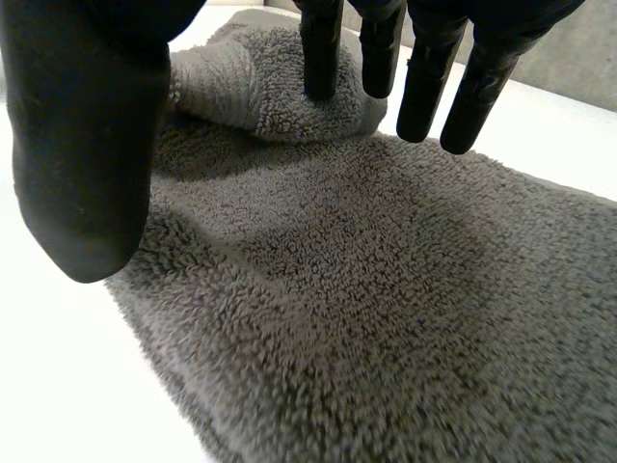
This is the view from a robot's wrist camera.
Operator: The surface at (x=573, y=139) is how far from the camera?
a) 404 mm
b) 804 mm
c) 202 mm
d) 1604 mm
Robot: a
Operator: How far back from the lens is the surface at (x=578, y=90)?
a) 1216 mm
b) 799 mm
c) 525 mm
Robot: c
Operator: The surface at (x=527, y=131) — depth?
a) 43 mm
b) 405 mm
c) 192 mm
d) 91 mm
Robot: b
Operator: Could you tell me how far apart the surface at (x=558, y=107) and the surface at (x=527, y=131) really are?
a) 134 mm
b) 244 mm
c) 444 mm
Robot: a
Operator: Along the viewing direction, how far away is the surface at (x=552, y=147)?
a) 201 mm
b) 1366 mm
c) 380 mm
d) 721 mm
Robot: c
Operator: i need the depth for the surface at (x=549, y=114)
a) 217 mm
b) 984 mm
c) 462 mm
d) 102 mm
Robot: c
